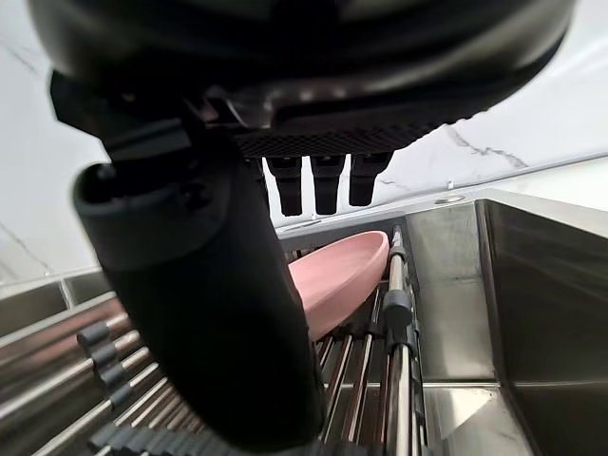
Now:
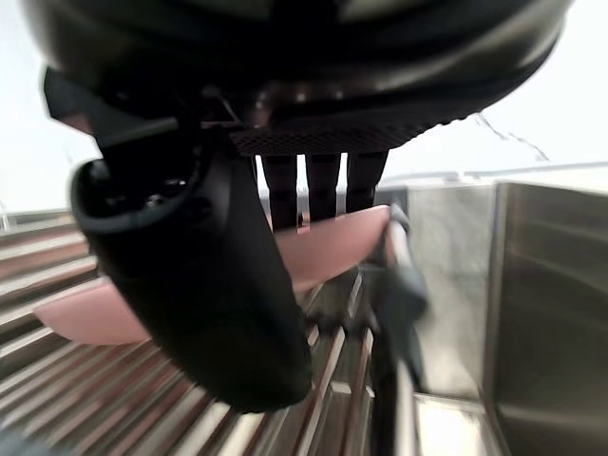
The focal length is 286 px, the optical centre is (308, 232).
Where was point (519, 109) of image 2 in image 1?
[491, 127]
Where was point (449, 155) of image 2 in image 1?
[439, 173]
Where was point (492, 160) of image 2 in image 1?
[476, 172]
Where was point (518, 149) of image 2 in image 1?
[497, 160]
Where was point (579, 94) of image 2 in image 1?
[541, 107]
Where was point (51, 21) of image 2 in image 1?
on the gripper
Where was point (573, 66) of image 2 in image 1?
[531, 84]
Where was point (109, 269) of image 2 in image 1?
on the gripper
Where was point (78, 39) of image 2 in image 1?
on the gripper
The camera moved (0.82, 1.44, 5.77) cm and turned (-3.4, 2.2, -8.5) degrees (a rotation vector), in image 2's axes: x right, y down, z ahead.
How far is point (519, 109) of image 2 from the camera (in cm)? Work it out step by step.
Same point in image 1: (491, 127)
Lens distortion: small
Corrected for the turn = (491, 127) rotated by (3.4, -2.2, 8.5) degrees = (494, 138)
Parallax in y = 138 - 109 = 29 px
Pixels from centre = 138 - 232 = -94 px
Depth = (focal length * move down - pixels from centre * move ahead) / parallax = (286 * 1.44 - (-94) * 5.77) / 29 = (411.84 - (-542.38)) / 29 = 954.22 / 29 = 32.9 cm
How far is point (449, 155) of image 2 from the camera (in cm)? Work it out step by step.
Same point in image 1: (439, 173)
Lens distortion: small
Corrected for the turn = (439, 173) rotated by (3.4, -2.2, 8.5) degrees = (436, 176)
Parallax in y = 176 - 155 = 21 px
Pixels from centre = 176 - 232 = -56 px
Depth = (focal length * move down - pixels from centre * move ahead) / parallax = (286 * 1.44 - (-56) * 5.77) / 21 = (411.84 - (-323.12)) / 21 = 734.96 / 21 = 35.0 cm
